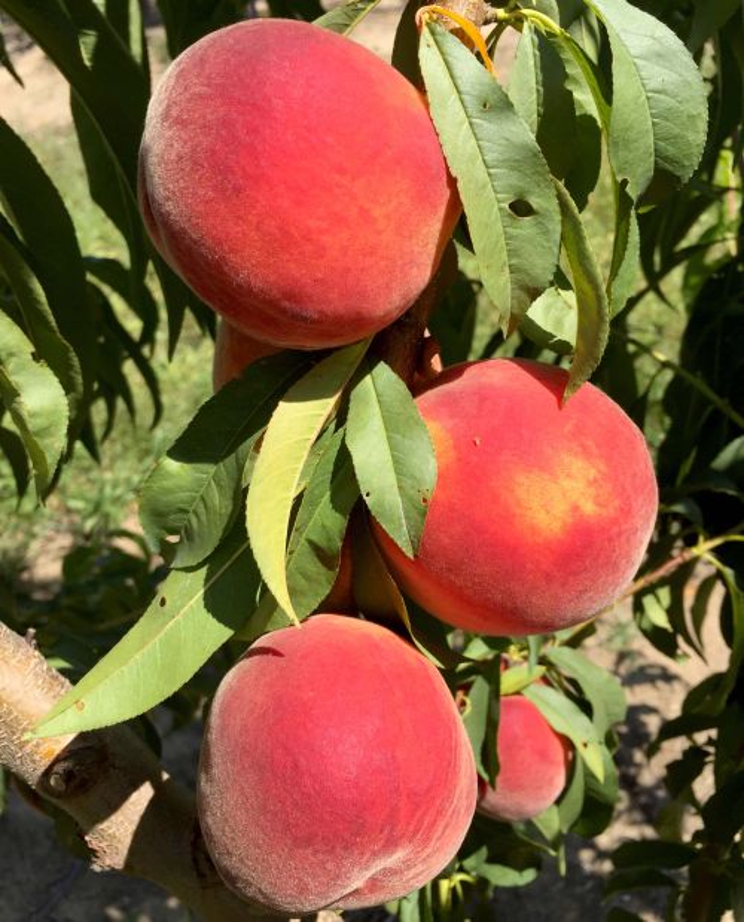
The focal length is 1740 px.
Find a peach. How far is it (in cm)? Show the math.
Pixel: (295, 183)
Opposite edges: (194, 46), (393, 317)
Span in pixels = sqrt((393 - 194)^2 + (317 - 46)^2) = 336 px
Actual span: about 7.8 cm
Distance = focal length * actual span / span in pixels = 1740 * 7.8 / 336 = 40.4 cm
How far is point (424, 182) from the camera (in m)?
0.410
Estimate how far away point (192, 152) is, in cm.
39.9
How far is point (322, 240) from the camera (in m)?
0.401
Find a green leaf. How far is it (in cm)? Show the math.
Pixel: (494, 174)
Opposite edges: (435, 23), (533, 299)
Span in pixels = sqrt((533 - 435)^2 + (299 - 23)^2) = 293 px
Actual span: about 6.9 cm
Distance = focal length * actual span / span in pixels = 1740 * 6.9 / 293 = 41.0 cm
